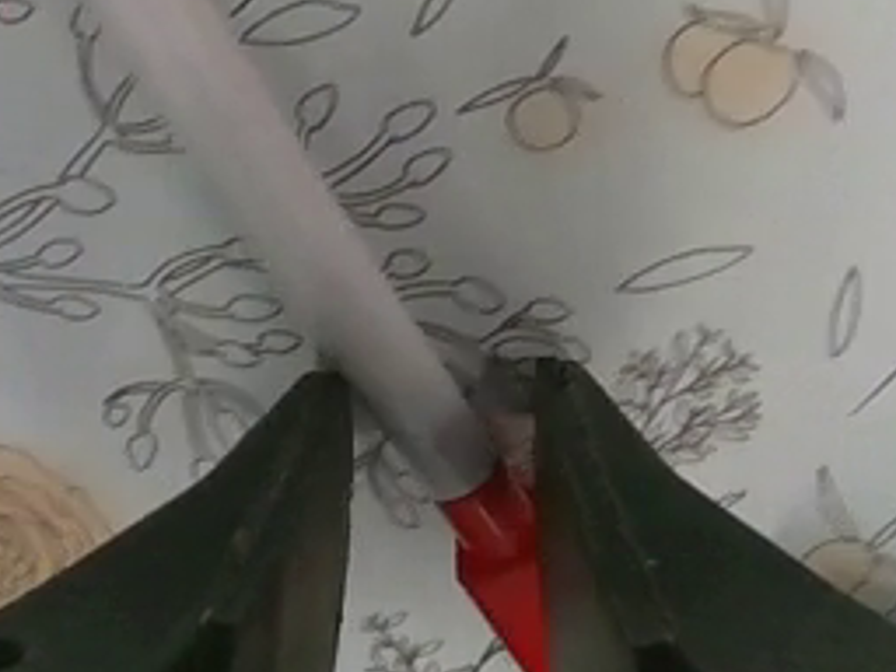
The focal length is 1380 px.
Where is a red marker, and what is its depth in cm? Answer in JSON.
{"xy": [152, 5], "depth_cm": 12.9}
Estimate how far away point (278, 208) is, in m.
0.139
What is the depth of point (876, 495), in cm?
15.9
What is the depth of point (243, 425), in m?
0.155
